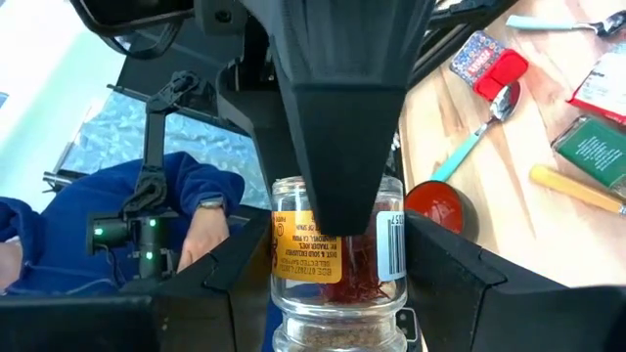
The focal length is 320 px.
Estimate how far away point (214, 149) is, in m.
2.68
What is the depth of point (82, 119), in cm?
240.4
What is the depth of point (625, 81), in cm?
29.0
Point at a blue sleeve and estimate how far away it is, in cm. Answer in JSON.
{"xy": [199, 182], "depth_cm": 65.4}
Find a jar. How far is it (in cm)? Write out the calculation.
Location: (337, 274)
Opposite edges: (272, 264), (404, 264)
Apparent size = 404 - 272 = 132 px
True size: about 3.6 cm
Depth = focal length * true size / apparent size = 320 * 3.6 / 132 = 8.7 cm
